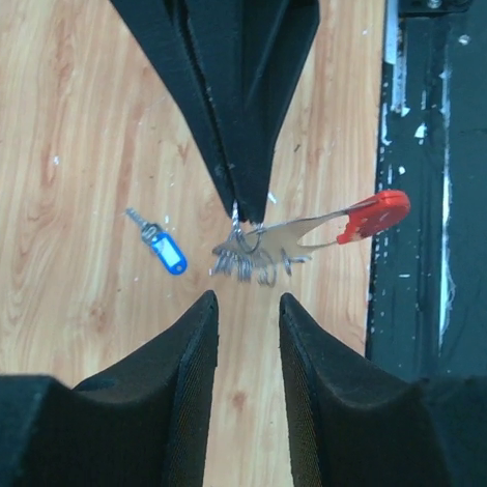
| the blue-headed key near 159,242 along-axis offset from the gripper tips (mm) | 216 |
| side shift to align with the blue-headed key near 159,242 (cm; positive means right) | -9.5 |
